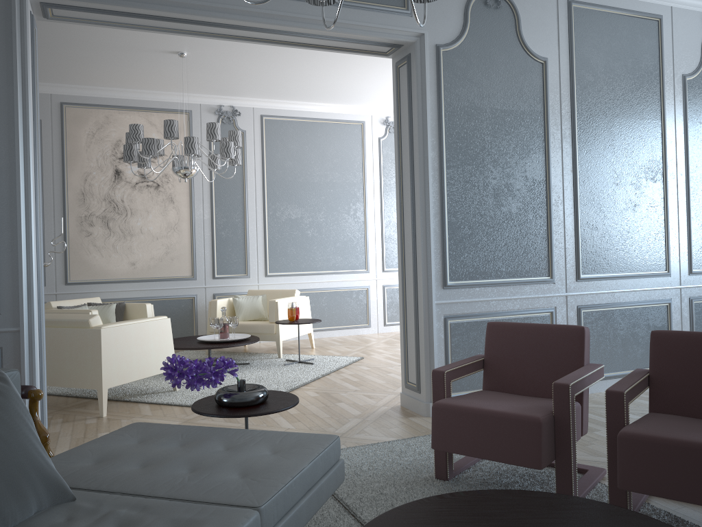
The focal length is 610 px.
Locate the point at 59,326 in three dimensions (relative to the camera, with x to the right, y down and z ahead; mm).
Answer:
(-1897, 477, 3953)

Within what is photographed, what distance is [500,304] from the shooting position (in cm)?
373

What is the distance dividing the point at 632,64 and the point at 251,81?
3.56 meters

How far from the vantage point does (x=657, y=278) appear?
4238 millimetres

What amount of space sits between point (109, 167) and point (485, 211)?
14.0 feet

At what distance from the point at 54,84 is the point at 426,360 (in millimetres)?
4790

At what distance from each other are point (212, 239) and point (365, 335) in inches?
83.5

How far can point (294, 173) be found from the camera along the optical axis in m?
7.05

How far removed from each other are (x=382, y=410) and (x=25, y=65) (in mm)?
2655

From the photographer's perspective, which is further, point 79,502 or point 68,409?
point 68,409

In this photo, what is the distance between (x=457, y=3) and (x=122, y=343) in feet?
9.82

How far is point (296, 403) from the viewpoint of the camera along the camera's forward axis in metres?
2.33

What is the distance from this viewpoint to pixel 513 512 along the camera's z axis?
1.65 metres

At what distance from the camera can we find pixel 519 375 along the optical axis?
2.67 metres

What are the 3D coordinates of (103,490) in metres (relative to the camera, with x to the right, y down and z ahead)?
(-0.63, 0.61, 1.56)

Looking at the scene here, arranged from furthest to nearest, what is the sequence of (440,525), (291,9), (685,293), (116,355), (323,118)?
(323,118) > (685,293) > (116,355) > (291,9) > (440,525)

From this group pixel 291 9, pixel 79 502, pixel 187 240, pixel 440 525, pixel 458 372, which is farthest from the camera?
pixel 187 240

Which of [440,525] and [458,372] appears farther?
[458,372]

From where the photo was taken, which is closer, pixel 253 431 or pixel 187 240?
pixel 253 431

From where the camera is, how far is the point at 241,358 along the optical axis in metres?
5.76

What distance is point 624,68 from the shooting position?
415cm

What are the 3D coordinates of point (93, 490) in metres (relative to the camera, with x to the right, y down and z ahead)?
(-0.66, 0.61, 1.56)

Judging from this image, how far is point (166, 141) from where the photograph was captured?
6.51 m
